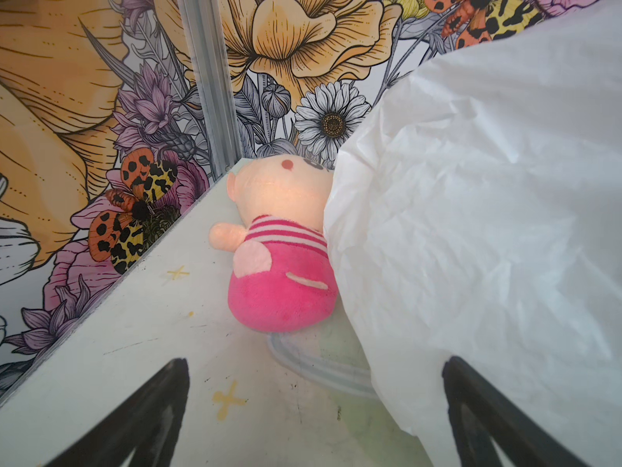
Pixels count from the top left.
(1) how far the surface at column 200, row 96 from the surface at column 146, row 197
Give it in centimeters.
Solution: Roughly 17.1 cm in a straight line.
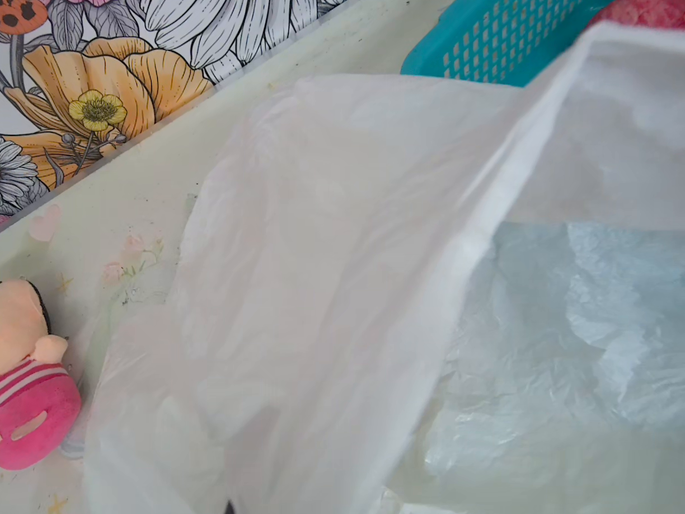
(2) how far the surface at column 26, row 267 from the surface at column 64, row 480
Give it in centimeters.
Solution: Roughly 24.6 cm in a straight line.
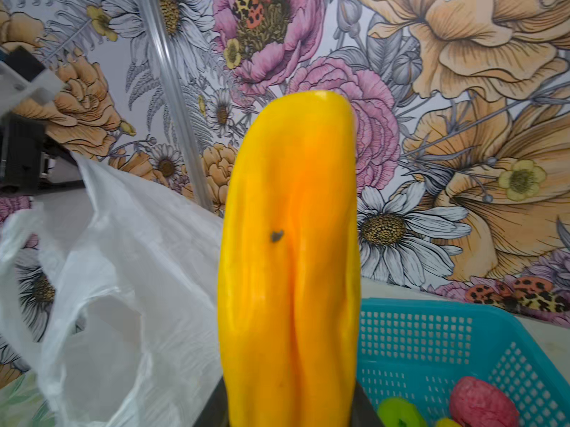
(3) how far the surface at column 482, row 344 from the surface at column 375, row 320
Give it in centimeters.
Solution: Roughly 16.0 cm in a straight line.
